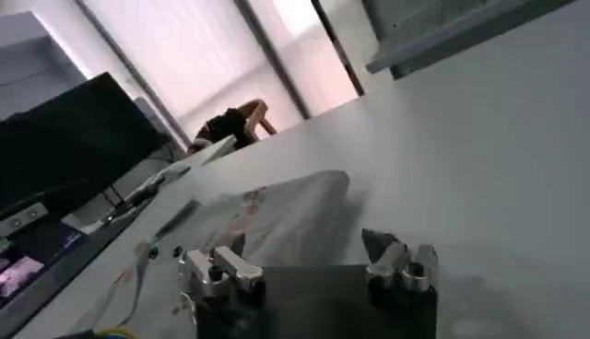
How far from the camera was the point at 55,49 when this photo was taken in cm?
228.9

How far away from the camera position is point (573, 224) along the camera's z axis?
0.500 ft

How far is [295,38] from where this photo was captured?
170.9cm

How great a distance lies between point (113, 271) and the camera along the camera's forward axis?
0.53 meters

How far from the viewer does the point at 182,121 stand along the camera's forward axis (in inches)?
100.15

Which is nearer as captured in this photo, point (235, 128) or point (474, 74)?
point (474, 74)

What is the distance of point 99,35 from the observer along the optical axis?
231.9cm

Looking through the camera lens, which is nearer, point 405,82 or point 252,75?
point 405,82

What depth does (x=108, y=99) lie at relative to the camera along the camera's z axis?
108.8cm

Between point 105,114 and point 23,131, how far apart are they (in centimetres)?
23.1

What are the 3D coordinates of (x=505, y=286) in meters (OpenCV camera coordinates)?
(0.100, 0.054, 0.146)

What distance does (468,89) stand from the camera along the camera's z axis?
339mm

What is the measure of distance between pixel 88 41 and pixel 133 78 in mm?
427

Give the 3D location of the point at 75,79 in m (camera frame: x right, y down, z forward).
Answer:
(-1.710, -0.731, 2.309)

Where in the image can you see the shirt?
[277, 215]

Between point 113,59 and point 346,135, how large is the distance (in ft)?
8.71

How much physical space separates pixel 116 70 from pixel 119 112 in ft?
5.62

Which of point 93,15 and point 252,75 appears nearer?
point 252,75
